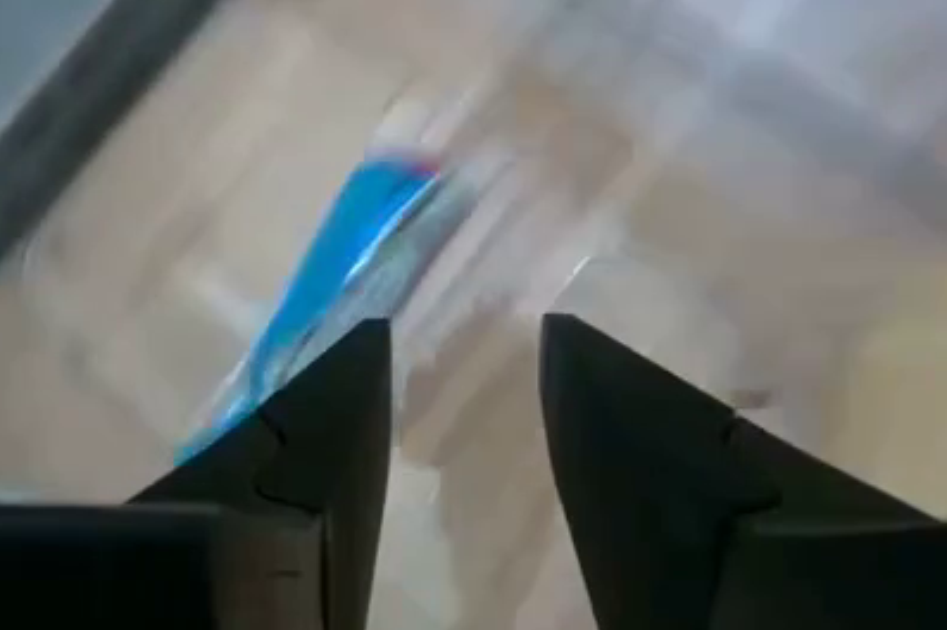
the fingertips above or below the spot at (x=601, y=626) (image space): Above
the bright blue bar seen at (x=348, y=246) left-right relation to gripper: Left
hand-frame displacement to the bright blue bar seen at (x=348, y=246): 0.7 inches left, 1.2 inches down, 4.5 inches forward
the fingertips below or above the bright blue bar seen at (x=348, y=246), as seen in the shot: Below
